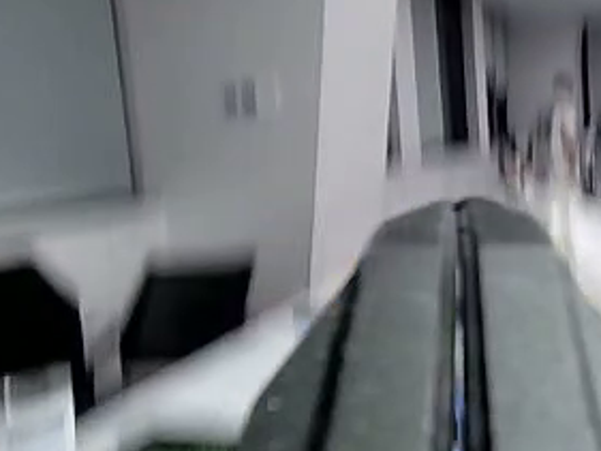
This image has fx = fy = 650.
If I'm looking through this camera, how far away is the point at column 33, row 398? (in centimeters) It's 71.9 cm away.
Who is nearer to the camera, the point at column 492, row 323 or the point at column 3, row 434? The point at column 492, row 323 is closest.
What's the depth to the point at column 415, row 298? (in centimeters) That's 7.1 cm.
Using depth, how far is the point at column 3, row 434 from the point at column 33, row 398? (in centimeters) Somewhere around 3.9 cm.
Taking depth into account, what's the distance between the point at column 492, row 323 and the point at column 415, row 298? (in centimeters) About 0.9 cm.
